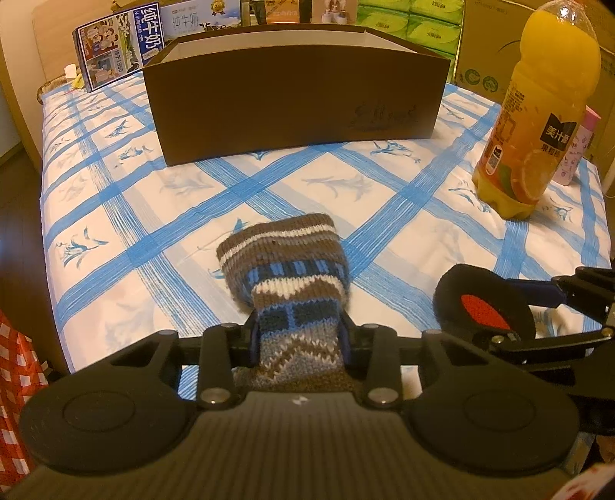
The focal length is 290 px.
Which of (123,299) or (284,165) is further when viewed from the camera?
(284,165)

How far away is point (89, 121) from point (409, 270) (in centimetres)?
60.9

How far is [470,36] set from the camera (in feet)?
1.450

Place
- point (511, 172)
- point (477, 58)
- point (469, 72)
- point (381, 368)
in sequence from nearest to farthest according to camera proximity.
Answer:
point (381, 368) < point (511, 172) < point (477, 58) < point (469, 72)

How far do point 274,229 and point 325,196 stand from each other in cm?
9.6

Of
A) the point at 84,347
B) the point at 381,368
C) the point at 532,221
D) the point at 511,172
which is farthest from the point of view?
the point at 532,221

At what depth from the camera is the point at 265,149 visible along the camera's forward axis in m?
0.304

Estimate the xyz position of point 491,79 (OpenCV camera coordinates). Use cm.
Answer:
(44.5, -38.3, 47.5)

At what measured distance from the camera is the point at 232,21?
26.34 inches

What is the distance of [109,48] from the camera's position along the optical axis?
0.547 m

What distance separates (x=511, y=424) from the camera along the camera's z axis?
0.127ft

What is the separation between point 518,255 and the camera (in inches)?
8.32

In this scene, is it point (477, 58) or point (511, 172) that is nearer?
point (511, 172)

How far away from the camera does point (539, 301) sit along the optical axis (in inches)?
5.83

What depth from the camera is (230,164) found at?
289 millimetres

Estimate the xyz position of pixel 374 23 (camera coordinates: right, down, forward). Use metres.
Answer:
(0.183, -0.546, 0.539)

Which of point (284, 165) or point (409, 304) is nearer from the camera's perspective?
point (409, 304)

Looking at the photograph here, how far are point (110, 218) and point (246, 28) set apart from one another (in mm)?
372

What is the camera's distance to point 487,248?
21.7 cm

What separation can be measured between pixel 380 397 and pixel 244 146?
0.942 ft

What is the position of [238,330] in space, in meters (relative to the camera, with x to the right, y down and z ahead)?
(-0.023, 0.033, 0.103)

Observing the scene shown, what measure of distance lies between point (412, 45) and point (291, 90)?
220 millimetres
